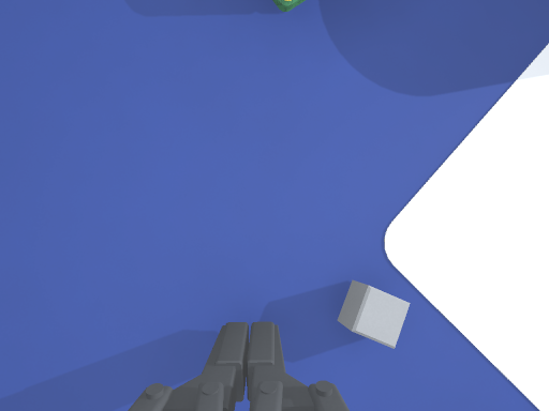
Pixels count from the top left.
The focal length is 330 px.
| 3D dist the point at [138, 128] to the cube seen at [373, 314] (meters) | 0.121 |
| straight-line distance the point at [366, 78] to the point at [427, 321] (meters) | 0.116 |
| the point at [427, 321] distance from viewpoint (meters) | 0.147 |
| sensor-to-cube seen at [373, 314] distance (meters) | 0.125 |
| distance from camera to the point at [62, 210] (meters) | 0.131 |
